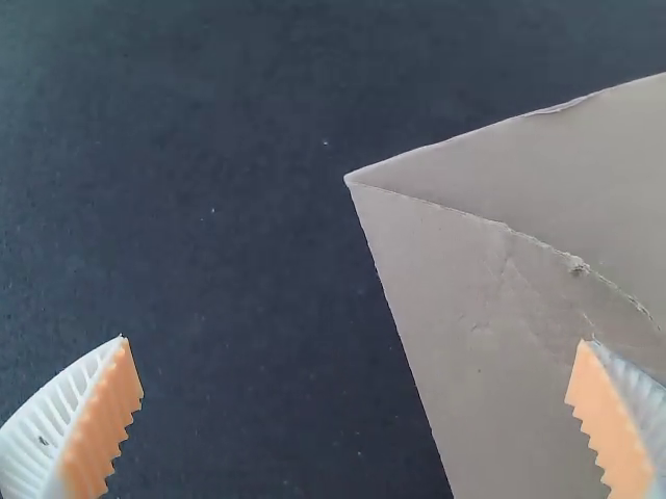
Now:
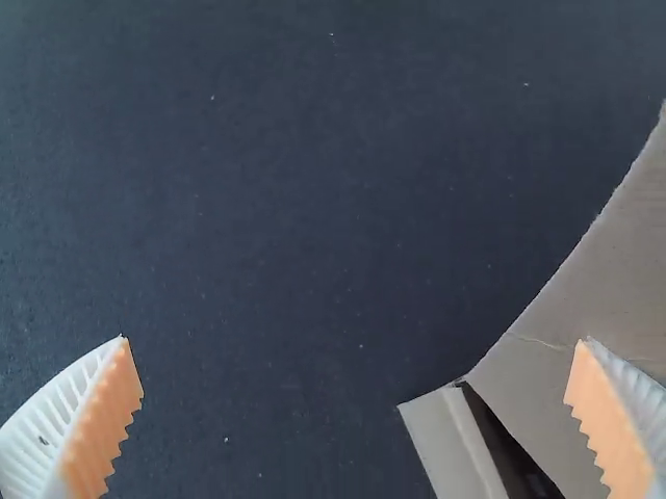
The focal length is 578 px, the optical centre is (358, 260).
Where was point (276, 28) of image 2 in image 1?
[273, 140]
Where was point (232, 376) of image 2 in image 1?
[240, 479]
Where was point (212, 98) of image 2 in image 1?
[214, 212]
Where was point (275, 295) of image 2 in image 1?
[278, 406]
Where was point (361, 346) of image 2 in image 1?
[359, 452]
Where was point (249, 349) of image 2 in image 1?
[254, 455]
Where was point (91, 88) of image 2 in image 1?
[95, 196]
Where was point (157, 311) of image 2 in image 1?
[168, 418]
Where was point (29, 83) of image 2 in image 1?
[34, 184]
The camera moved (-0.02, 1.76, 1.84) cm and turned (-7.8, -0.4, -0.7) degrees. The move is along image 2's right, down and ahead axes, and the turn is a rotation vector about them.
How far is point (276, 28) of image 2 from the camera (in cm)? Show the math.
Same point in image 1: (273, 140)
Lens distortion: too large to triangulate
Depth by eye ≈ 32.2 cm
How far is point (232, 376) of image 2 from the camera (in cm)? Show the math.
Same point in image 1: (240, 479)
Lens distortion: too large to triangulate
Depth by eye ≈ 25.1 cm
